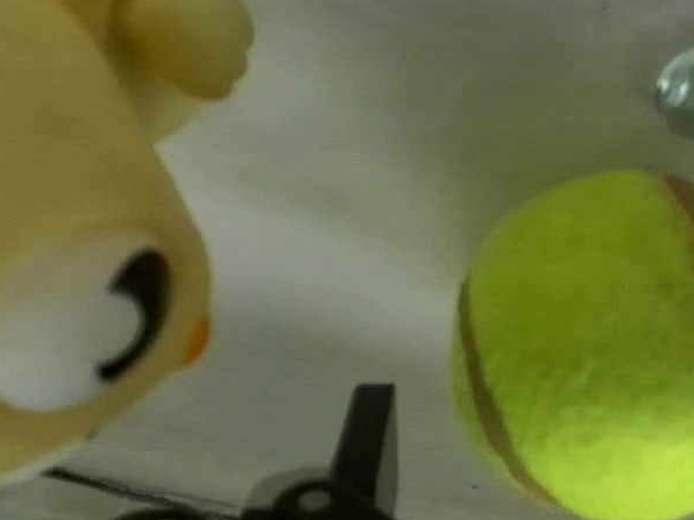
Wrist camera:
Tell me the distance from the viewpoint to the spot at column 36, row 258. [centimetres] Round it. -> 9
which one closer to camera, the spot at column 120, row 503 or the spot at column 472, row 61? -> spot at column 472, row 61
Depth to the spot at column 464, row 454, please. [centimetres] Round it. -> 24
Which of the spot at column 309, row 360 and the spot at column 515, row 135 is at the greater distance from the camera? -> spot at column 309, row 360
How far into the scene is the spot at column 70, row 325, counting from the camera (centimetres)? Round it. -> 9
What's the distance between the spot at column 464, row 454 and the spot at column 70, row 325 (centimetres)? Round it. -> 16
